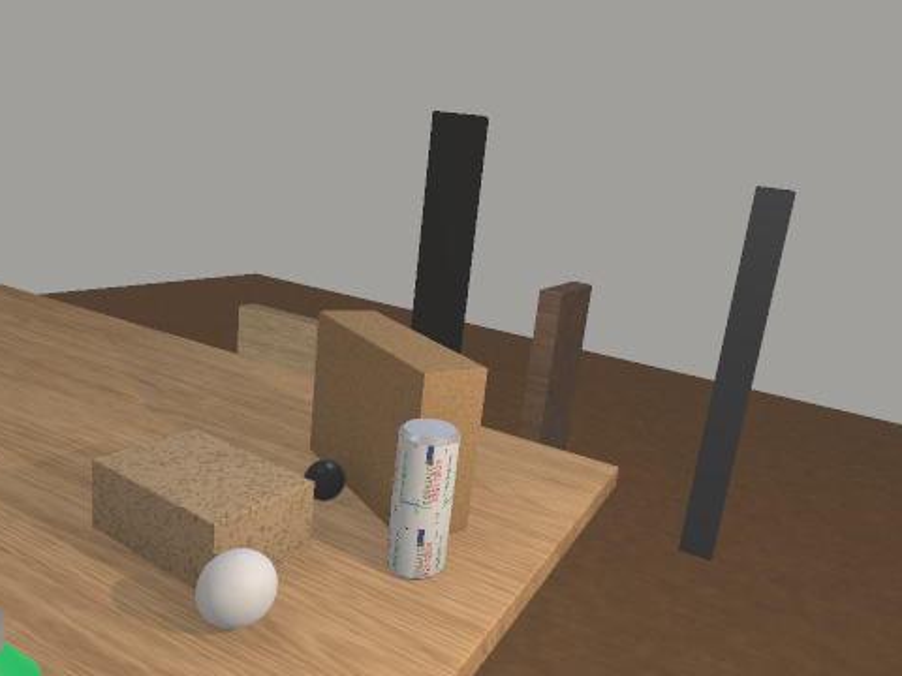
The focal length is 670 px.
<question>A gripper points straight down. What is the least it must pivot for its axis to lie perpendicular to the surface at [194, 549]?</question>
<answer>90 degrees</answer>
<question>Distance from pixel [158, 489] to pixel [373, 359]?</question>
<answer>22.0 cm</answer>
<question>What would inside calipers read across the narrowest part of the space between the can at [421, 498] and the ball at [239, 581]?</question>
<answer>10.3 cm</answer>
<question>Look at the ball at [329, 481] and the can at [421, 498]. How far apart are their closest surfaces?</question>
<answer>10.2 cm</answer>
